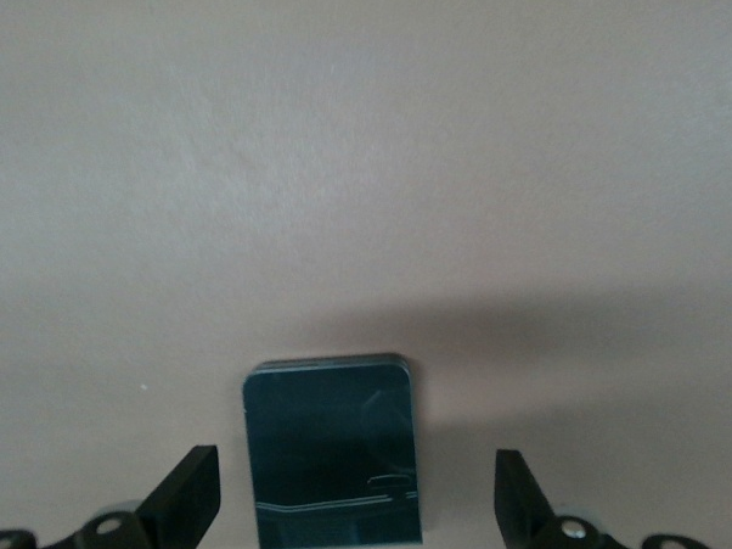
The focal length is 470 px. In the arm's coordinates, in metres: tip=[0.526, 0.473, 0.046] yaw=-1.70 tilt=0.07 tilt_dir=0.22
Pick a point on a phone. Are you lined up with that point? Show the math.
Phone: at (328, 420)
Spot straight below the gripper: (367, 425)
Offset right in the picture ≈ -0.017 m
Offset up in the picture ≈ 0.003 m
Picture right, in the arm's axes = (cos(yaw), sin(yaw)) = (cos(-1.70), sin(-1.70)) = (-0.129, -0.992)
Picture up, in the arm's axes = (-sin(yaw), cos(yaw)) = (0.992, -0.129)
Move = offset right × picture right + offset up × picture up = -0.017 × (-0.129, -0.992) + 0.003 × (0.992, -0.129) = (0.005, 0.016) m
Goal = tip + move = (0.526, 0.473) + (0.005, 0.016) = (0.531, 0.489) m
Distance to move = √(0.005² + 0.016²) = 0.017 m
Lined up (within 0.02 m)? 0.017 < 0.02, so yes
